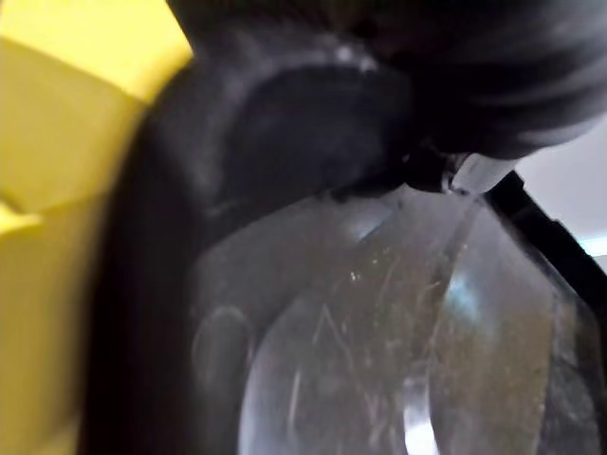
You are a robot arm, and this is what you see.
pixel (261, 403) depth estimate (cm): 6
pixel (313, 310) depth estimate (cm): 7
pixel (291, 151) depth estimate (cm): 6
pixel (27, 260) depth estimate (cm): 4
pixel (342, 380) depth estimate (cm): 8
pixel (249, 211) depth estimate (cm): 6
pixel (333, 99) depth estimate (cm): 6
